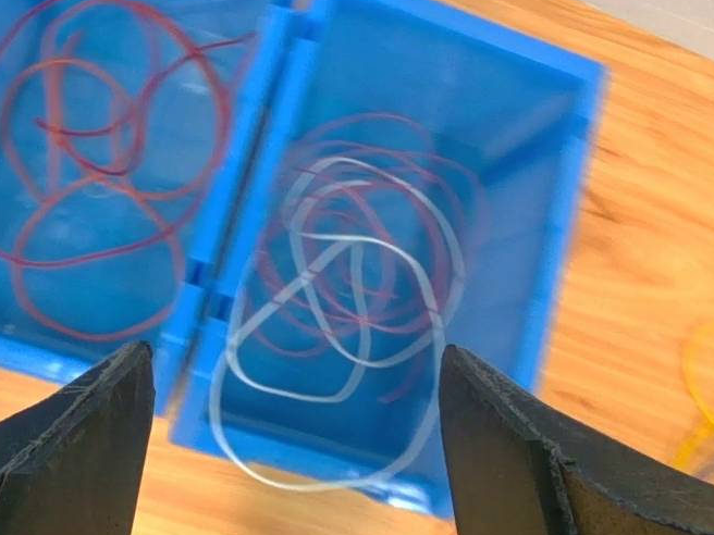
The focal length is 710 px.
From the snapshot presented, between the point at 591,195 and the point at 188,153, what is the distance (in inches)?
10.38

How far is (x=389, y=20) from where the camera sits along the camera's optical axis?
351 mm

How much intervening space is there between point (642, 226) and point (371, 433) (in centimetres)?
23.1

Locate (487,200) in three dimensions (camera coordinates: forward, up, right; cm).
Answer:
(43.4, 4.0, 7.7)

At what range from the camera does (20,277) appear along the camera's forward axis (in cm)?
37.9

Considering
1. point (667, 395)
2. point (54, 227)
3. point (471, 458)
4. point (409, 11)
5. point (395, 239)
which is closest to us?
point (471, 458)

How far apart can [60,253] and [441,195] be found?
232 millimetres

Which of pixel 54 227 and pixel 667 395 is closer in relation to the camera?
pixel 54 227

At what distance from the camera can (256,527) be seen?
1.305ft

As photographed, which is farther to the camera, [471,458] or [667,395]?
[667,395]

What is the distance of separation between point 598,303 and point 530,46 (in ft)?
0.62

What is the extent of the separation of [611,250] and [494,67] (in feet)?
0.56

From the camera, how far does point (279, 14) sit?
325 millimetres

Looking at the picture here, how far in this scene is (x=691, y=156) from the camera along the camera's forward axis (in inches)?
19.87

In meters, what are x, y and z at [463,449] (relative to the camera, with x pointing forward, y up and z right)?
(0.129, -0.033, 0.019)

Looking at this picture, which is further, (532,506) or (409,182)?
(409,182)

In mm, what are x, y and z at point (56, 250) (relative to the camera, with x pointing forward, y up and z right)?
(387, 10, -171)

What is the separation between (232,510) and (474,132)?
0.869 feet

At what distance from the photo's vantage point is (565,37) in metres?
0.49

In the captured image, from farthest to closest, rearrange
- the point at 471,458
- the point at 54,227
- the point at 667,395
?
the point at 667,395, the point at 54,227, the point at 471,458

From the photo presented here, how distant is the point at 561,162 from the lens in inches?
13.94

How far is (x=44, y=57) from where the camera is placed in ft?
1.31

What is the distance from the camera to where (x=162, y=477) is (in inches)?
15.30
